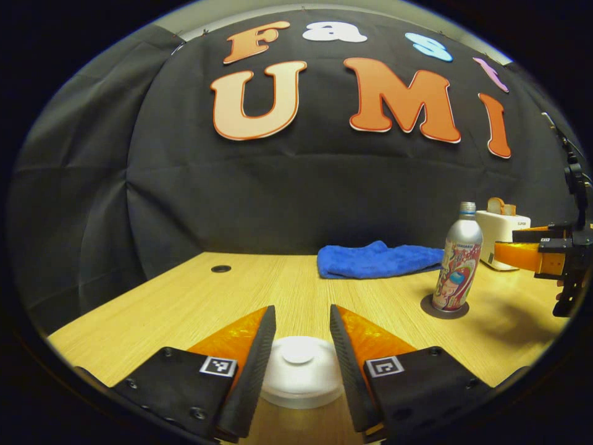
How far is the wooden table at (x=199, y=303) from me, looking through this camera? Use millimetres. Just the number. Answer: 311
Please tell me the depth of the bottle at (x=458, y=262) as seen from the camera. Use millimetres. Just the number. Answer: 205
Which is the far one, pixel (x=154, y=185) or pixel (x=383, y=88)? Answer: pixel (x=154, y=185)
In this photo, does pixel (x=310, y=75) lie less than 200 millimetres from the point the shot was taken from? (Y/N) Answer: N
If you measured from the camera, would pixel (x=315, y=295) or pixel (x=133, y=198) be closer? Answer: pixel (x=315, y=295)
What distance is pixel (x=259, y=118) from the camera at? Use millimetres. Just the number. Answer: 500
How far from the wooden table at (x=199, y=303) is the bottle at (x=458, y=262)? Use millimetres. Just the number. Answer: 437
